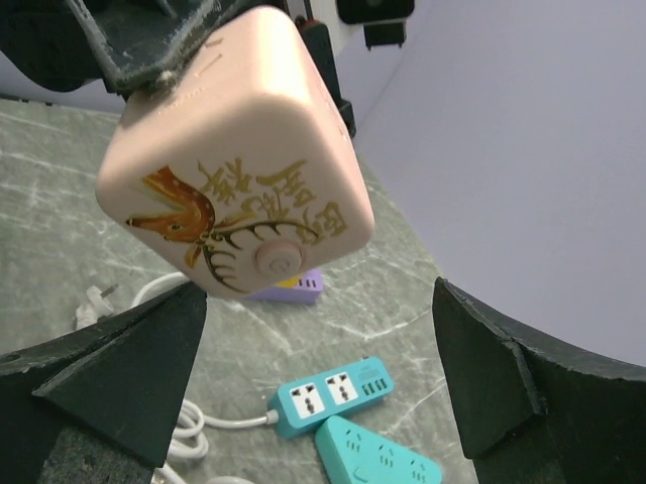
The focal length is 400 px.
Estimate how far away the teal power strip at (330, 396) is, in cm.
43.6
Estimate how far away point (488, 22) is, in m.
0.712
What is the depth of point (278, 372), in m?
0.477
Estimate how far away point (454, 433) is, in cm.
53.7
